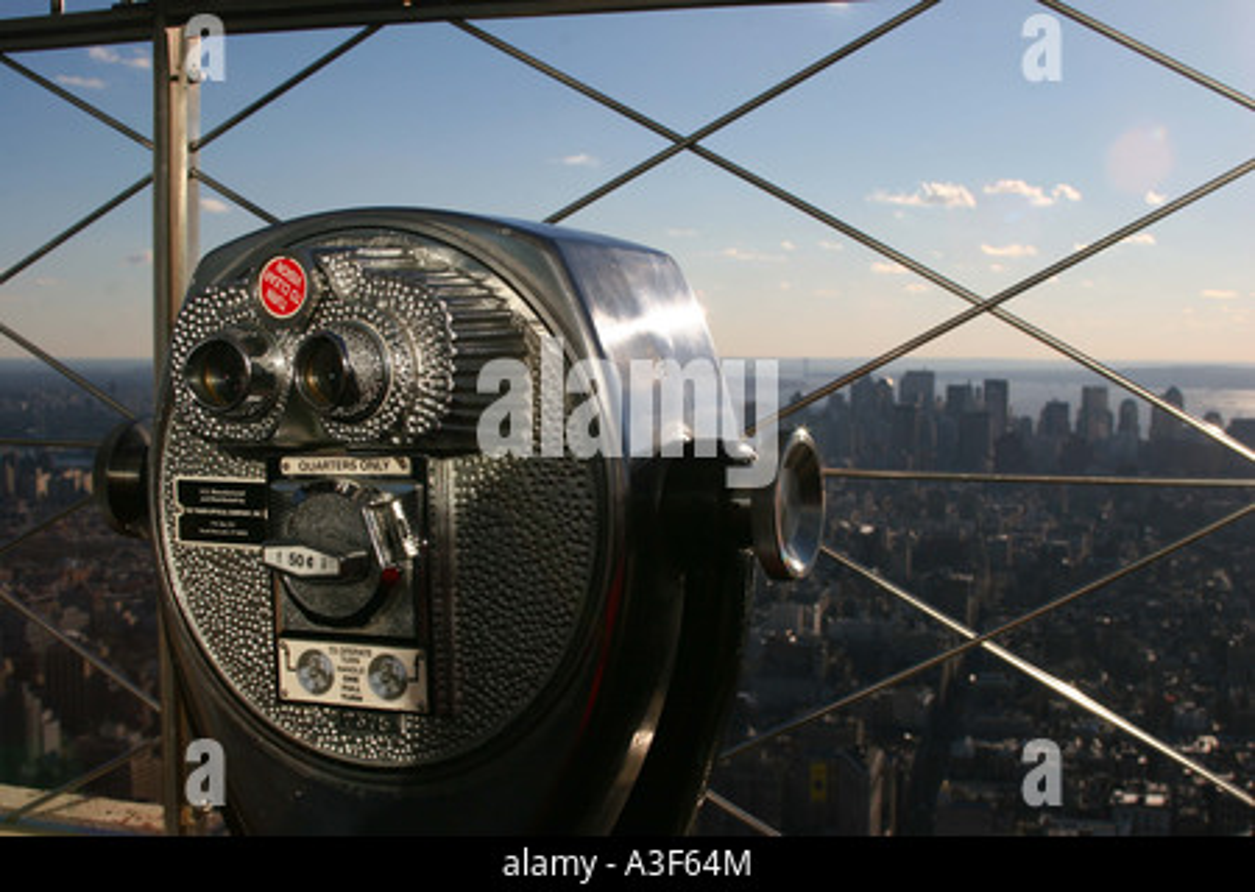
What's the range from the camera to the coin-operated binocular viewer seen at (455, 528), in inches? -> Estimated at 53.8 inches.
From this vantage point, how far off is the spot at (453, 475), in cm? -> The depth is 136.4 centimetres.
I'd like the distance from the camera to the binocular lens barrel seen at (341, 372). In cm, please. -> Around 133.7 centimetres.
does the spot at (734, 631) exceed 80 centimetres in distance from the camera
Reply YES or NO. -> YES
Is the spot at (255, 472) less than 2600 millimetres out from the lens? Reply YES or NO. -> YES
